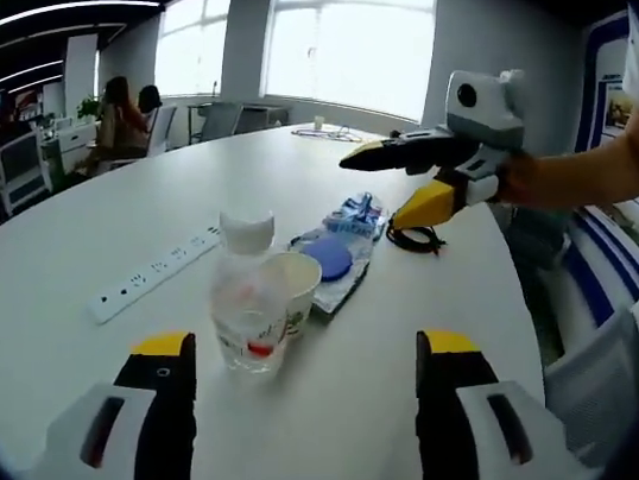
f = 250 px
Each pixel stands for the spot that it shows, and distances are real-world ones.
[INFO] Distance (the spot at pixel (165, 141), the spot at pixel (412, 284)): 1.98 m
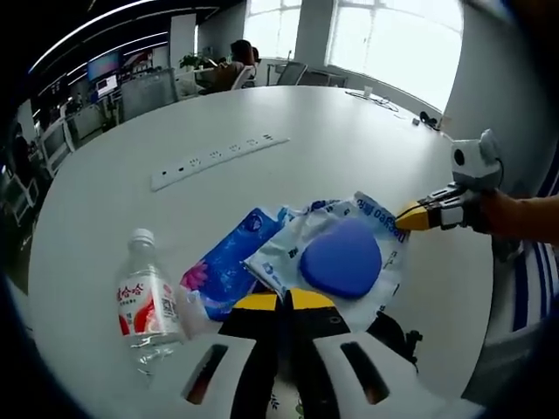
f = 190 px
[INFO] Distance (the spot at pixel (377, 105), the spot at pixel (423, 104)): 1.15 m
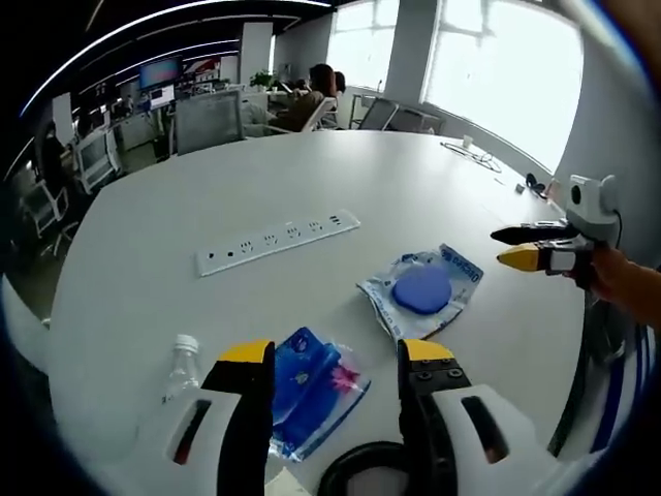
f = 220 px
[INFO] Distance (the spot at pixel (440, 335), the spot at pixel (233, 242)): 0.36 m
